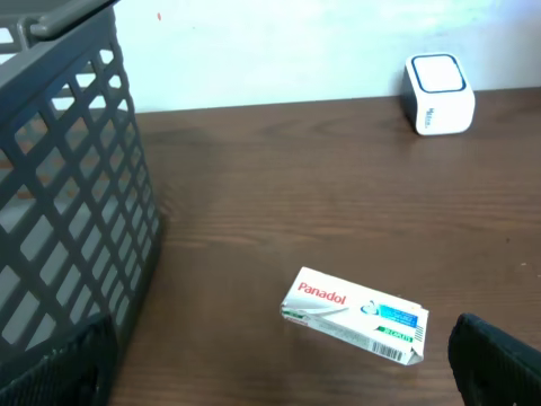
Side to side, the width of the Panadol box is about 2.1 inches.
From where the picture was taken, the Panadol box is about 12.9 inches away.
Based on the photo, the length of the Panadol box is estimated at 5.0 inches.
